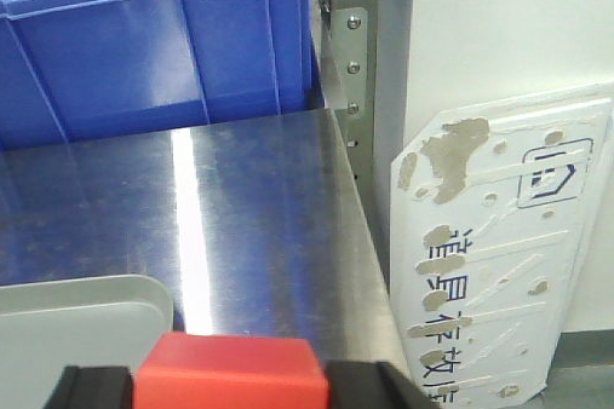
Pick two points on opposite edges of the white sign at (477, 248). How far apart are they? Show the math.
Real size ≈ 30.9 cm
Edges: (392, 248), (583, 248)
Apparent size = 583 − 392 = 191 px
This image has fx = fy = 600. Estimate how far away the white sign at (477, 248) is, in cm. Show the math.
Depth = focal length × real size ÷ apparent size = 600 × 30.9 ÷ 191 = 97.1 cm
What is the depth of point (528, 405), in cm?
118.6
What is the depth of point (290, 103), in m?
0.547
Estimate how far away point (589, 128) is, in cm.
81.0
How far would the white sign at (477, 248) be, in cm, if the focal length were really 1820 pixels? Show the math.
Depth = focal length × real size ÷ apparent size = 1820 × 30.9 ÷ 191 = 294.4 cm
